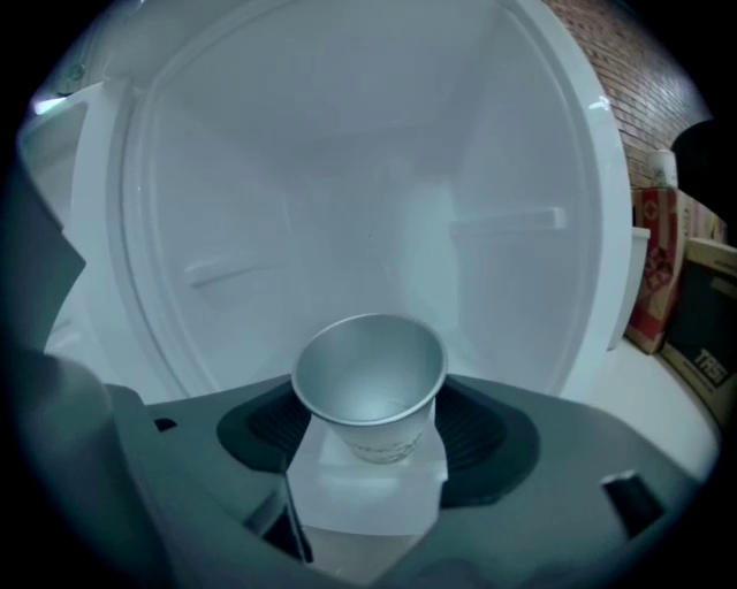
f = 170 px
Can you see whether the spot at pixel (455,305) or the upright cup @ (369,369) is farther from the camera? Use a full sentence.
Between the upright cup @ (369,369) and the spot at pixel (455,305), the one that lies farther from the camera is the spot at pixel (455,305).

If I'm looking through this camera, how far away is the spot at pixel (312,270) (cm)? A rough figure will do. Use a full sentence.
The range from the camera to the spot at pixel (312,270) is 24 centimeters.

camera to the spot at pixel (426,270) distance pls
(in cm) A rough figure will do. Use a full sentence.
Measured from the camera, the spot at pixel (426,270) is 20 centimeters away.

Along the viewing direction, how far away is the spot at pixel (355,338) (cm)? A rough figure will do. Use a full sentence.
The spot at pixel (355,338) sits 10 centimeters from the camera.

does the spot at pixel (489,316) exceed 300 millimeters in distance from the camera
Nope.

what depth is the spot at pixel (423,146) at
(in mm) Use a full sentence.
From the viewpoint of this photo, the spot at pixel (423,146) is 159 millimeters away.

